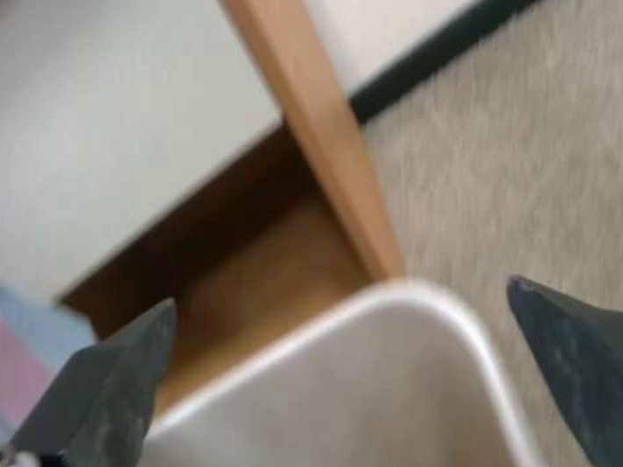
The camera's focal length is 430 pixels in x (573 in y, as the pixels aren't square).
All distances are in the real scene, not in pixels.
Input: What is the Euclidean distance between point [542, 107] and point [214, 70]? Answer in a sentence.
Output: The real-world distance between point [542, 107] and point [214, 70] is approximately 44 cm.
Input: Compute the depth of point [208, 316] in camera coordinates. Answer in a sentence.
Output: The camera is separated from point [208, 316] by 58 cm.
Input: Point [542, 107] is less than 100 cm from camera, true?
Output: Yes
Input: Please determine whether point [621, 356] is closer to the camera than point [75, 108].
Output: Yes
